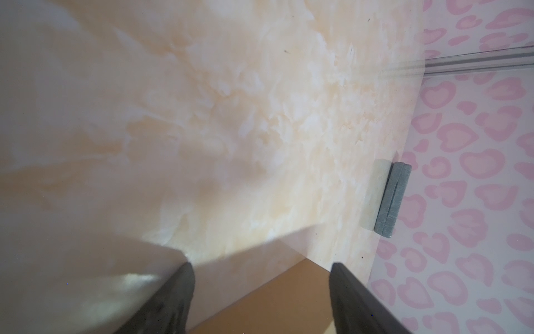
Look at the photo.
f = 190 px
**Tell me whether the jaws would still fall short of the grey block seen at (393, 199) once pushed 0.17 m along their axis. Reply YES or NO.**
YES

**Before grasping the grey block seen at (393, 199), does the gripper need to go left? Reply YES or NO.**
NO

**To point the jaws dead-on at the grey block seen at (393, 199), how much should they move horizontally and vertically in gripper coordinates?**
right 0.299 m, down 0.158 m

